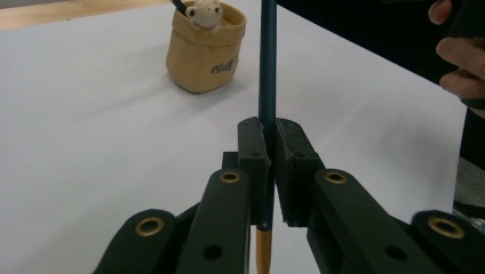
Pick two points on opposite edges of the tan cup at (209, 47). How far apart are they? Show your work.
Physical size ≈ 7.2 cm
Opposite edges: (171, 41), (238, 53)
Apparent size = √((238 - 171)² + (53 - 41)²) = 68 px
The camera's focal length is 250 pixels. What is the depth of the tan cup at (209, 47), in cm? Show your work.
Distance from the camera = focal length × physical size / apparent size = 250 × 7.2 / 68 = 26.5 cm
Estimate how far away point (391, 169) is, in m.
0.274
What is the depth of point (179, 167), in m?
0.216
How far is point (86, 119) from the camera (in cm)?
22.8
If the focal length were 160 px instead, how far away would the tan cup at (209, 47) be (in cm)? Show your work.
Distance from the camera = focal length × physical size / apparent size = 160 × 7.2 / 68 = 16.9 cm
